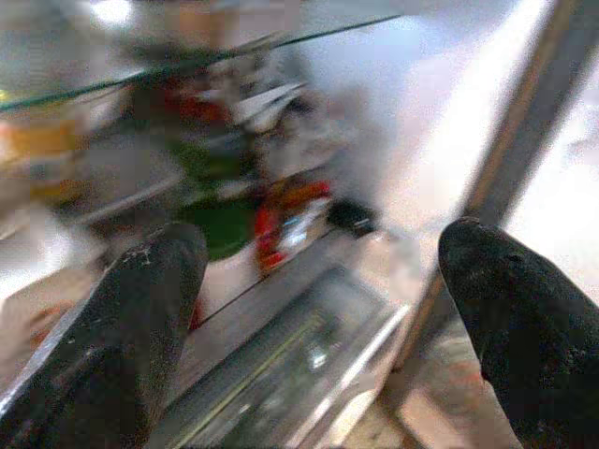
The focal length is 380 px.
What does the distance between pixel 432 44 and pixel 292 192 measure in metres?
0.217

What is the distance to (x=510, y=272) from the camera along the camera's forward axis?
72mm

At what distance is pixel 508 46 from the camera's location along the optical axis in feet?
1.090

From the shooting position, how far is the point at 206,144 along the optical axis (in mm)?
426

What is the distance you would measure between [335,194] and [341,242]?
137 mm

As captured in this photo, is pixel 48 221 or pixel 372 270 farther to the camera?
pixel 372 270

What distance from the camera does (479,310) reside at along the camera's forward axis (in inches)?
3.20

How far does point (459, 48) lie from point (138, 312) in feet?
1.269

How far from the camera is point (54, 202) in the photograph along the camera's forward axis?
0.305 meters

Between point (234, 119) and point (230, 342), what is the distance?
276mm

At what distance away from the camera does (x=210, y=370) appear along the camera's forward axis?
0.480 meters

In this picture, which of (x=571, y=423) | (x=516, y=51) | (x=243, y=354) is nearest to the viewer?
(x=571, y=423)

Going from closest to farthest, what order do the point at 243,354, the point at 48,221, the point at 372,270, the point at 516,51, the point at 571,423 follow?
1. the point at 571,423
2. the point at 48,221
3. the point at 516,51
4. the point at 243,354
5. the point at 372,270

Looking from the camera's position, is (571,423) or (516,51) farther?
(516,51)

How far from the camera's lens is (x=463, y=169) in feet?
1.366

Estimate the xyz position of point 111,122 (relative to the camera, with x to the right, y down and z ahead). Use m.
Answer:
(-0.207, -0.111, 0.406)

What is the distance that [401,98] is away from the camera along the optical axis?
1.377 ft

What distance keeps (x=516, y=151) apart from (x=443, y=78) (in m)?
0.101

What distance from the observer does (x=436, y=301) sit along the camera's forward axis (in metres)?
0.537

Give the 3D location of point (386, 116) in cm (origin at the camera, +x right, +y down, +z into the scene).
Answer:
(9.4, -12.6, 44.2)

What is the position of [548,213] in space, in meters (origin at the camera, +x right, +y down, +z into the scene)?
(0.233, -0.011, 0.363)

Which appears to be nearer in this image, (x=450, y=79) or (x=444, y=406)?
(x=450, y=79)

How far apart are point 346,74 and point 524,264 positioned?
1.364 ft
